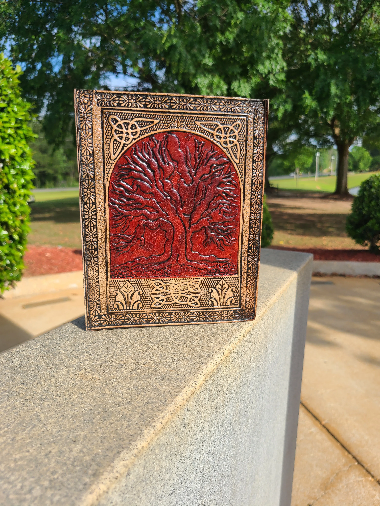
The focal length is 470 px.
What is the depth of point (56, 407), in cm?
40.3
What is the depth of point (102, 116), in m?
0.448
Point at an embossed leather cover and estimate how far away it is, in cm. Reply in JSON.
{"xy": [170, 207], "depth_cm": 46.5}
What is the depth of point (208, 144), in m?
0.463
